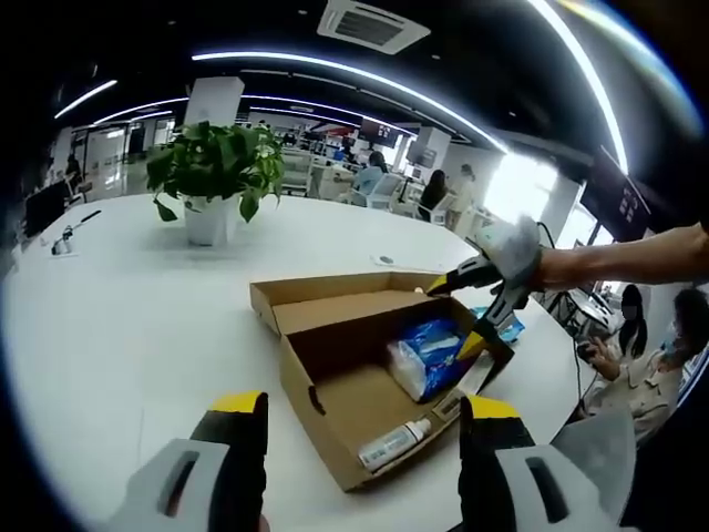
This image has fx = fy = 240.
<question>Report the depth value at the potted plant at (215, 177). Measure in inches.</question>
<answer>13.4in</answer>
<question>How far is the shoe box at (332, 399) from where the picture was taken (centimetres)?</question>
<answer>26.2cm</answer>
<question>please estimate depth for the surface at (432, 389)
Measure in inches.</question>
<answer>11.4in</answer>
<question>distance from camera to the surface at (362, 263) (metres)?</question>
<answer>0.599m</answer>
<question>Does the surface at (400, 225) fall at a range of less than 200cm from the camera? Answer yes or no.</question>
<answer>yes</answer>
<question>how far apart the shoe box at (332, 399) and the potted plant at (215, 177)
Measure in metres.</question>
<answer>0.433m</answer>
